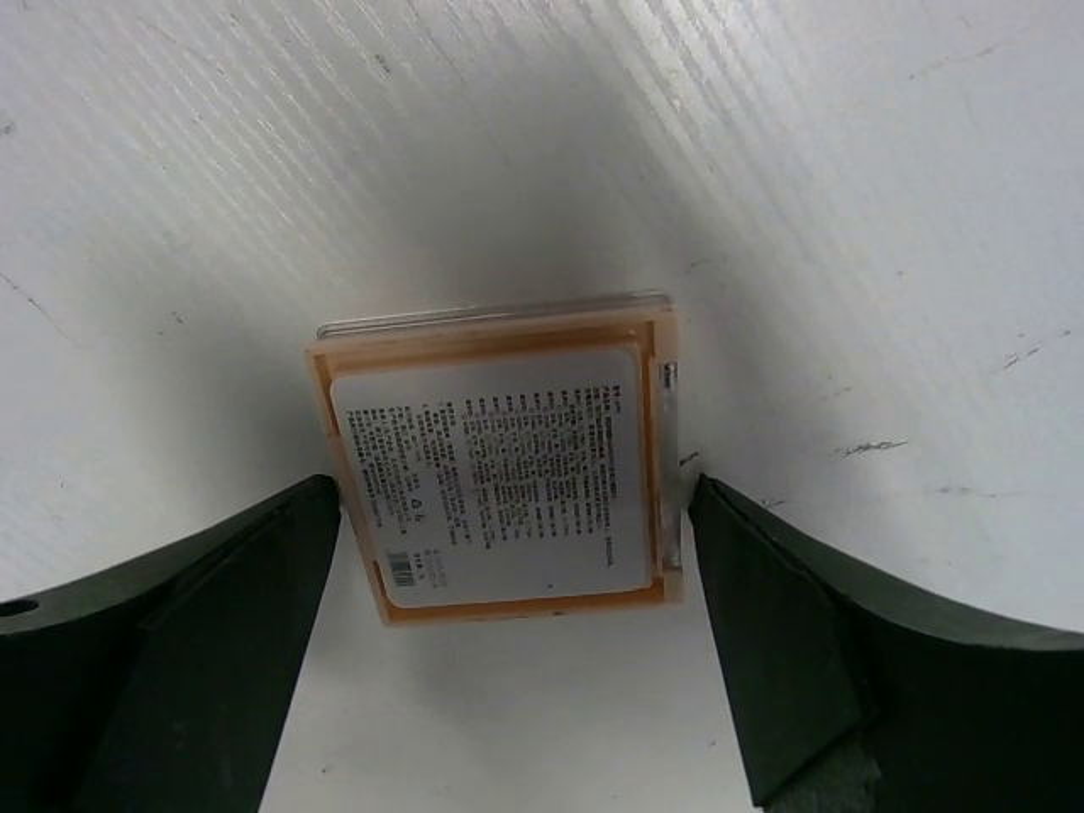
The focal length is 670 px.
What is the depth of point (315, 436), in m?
0.142
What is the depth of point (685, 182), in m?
0.118
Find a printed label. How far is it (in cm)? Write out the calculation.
Location: (498, 470)
Endpoints: (360, 491), (640, 468)
Span in pixels = sqrt((640 - 360)^2 + (491 - 468)^2) = 281 px
Real span ≈ 5.8 cm
Depth = focal length * real span / span in pixels = 670 * 5.8 / 281 = 13.8 cm
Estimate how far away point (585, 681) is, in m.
0.178
